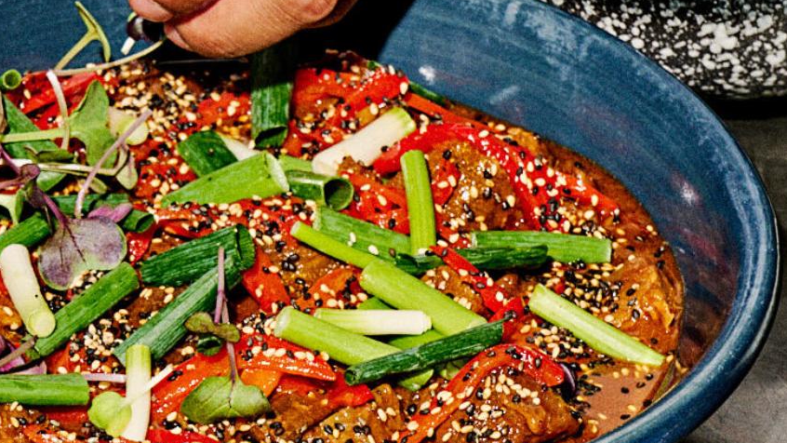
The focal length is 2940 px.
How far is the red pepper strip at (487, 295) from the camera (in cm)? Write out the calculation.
Endpoints: (444, 259), (522, 313)
Real size ≈ 2.5 cm
Apparent size = √((522 - 444)² + (313 - 259)²) = 95 px
Distance from the camera = focal length × real size / apparent size = 2940 × 2.5 / 95 = 77.4 cm
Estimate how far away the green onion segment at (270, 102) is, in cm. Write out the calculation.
Endpoints: (274, 45), (274, 150)
Real size ≈ 2.9 cm
Apparent size = 150 - 45 = 105 px
Distance from the camera = focal length × real size / apparent size = 2940 × 2.9 / 105 = 81.2 cm
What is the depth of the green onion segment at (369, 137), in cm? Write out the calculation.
Endpoints: (318, 173), (410, 116)
Real size ≈ 3.0 cm
Apparent size = √((410 - 318)² + (173 - 116)²) = 108 px
Distance from the camera = focal length × real size / apparent size = 2940 × 3.0 / 108 = 81.7 cm
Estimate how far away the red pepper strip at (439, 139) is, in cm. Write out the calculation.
Endpoints: (374, 161), (539, 223)
Real size ≈ 4.9 cm
Apparent size = √((539 - 374)² + (223 - 161)²) = 176 px
Distance from the camera = focal length × real size / apparent size = 2940 × 4.9 / 176 = 81.9 cm
